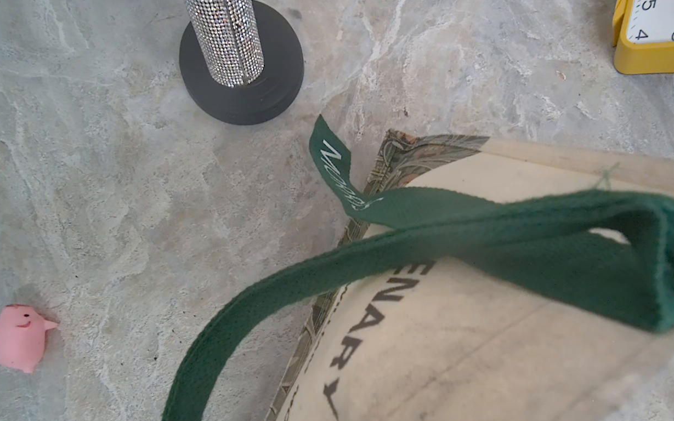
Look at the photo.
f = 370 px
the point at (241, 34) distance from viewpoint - 24.4 centimetres
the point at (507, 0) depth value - 41.7 centimetres
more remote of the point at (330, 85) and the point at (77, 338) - the point at (330, 85)
